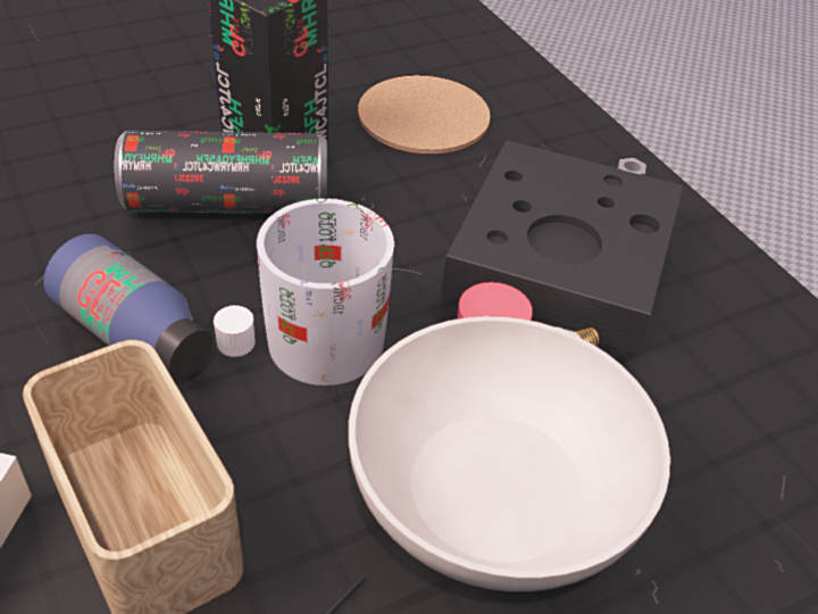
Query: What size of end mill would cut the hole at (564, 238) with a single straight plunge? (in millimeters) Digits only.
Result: 47
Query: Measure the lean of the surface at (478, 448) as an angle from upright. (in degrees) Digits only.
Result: 90
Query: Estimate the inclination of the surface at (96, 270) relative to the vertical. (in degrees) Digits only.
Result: 76
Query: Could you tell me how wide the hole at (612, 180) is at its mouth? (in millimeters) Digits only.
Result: 13
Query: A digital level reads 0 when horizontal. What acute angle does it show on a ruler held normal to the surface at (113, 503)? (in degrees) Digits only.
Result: 90
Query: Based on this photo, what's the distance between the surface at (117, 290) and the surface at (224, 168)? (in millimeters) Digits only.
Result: 123
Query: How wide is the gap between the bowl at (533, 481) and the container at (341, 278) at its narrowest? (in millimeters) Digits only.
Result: 26
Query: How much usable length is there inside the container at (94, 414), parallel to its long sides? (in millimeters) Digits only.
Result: 106
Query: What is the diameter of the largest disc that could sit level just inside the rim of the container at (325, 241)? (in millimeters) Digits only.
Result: 66
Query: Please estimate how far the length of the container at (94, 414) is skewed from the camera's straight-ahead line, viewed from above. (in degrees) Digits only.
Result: 36
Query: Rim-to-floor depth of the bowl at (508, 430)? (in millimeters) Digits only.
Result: 45
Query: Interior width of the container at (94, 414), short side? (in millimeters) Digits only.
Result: 56
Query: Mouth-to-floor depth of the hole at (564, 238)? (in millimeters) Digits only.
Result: 6
